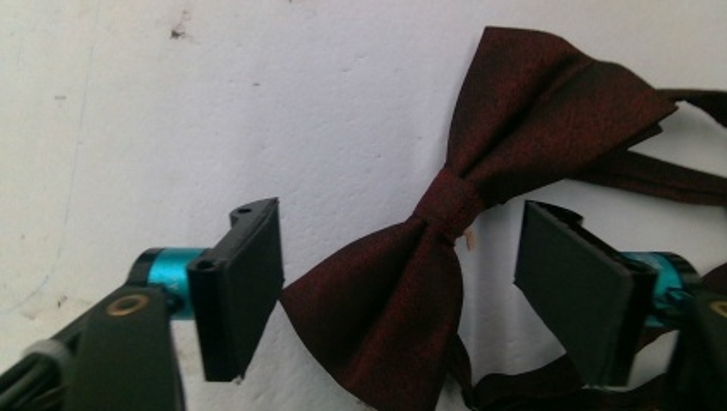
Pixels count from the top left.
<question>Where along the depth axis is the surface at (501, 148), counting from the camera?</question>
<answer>10.7 cm.</answer>
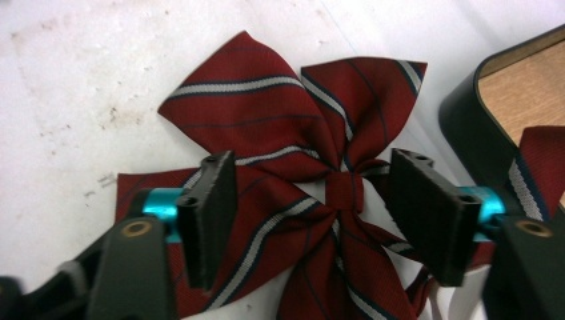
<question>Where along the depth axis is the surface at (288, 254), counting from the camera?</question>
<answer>11.4 cm.</answer>
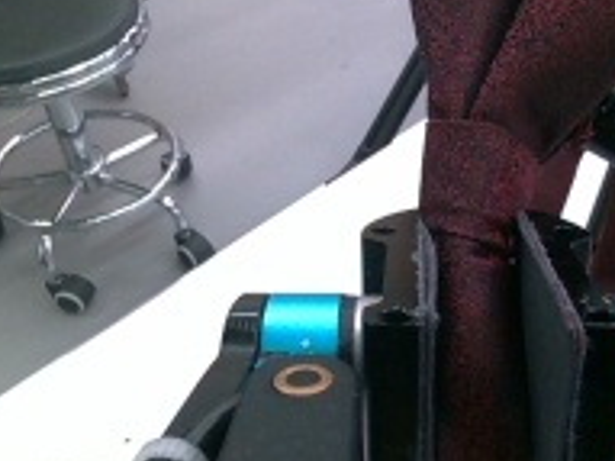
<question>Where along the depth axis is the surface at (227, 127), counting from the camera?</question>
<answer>157.3 cm.</answer>
